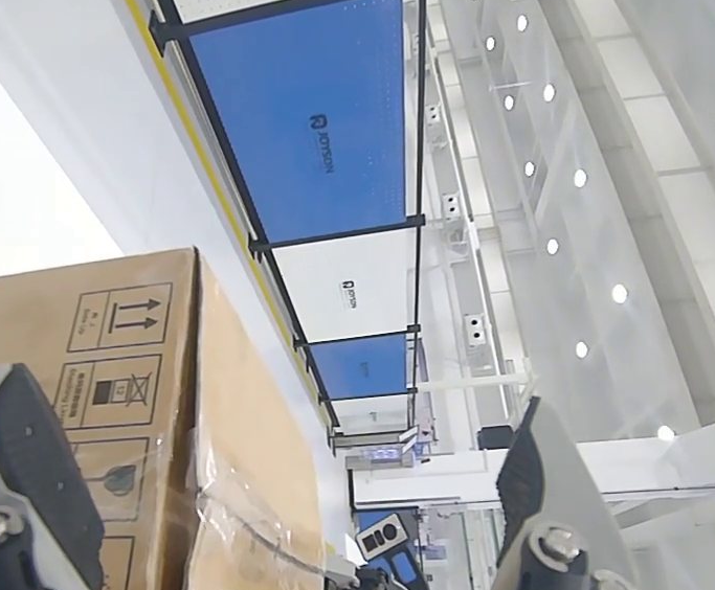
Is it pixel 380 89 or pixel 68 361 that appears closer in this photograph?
pixel 68 361

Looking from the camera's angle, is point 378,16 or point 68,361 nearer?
point 68,361

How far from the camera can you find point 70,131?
142.4cm

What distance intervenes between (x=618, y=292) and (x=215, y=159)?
6886 millimetres

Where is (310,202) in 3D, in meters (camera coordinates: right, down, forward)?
(-0.284, -0.547, 3.108)

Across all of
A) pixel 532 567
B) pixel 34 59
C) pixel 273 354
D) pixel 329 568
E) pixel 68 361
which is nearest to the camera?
pixel 532 567

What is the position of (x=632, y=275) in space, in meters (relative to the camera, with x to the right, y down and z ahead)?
(3.841, -0.236, 7.669)

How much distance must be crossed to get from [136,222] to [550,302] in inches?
298.34

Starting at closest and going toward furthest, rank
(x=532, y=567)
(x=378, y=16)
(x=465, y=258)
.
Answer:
(x=532, y=567) → (x=378, y=16) → (x=465, y=258)

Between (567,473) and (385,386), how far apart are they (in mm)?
5327

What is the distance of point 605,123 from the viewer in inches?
331.90

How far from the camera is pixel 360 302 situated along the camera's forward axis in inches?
156.95

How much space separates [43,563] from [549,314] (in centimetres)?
875.0

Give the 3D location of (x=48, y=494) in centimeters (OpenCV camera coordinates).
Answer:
(-5.6, 3.6, 8.0)

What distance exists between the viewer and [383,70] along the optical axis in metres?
2.50

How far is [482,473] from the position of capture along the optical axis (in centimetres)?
682.5

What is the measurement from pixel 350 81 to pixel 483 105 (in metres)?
7.45

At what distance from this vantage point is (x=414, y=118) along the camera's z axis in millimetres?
2742

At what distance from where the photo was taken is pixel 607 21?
321.24 inches

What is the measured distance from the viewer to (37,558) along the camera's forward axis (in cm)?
6.3

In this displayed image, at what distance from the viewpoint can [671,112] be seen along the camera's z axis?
7.51 meters

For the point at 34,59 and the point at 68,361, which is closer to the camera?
the point at 68,361

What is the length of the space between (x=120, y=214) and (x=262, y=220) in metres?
1.52
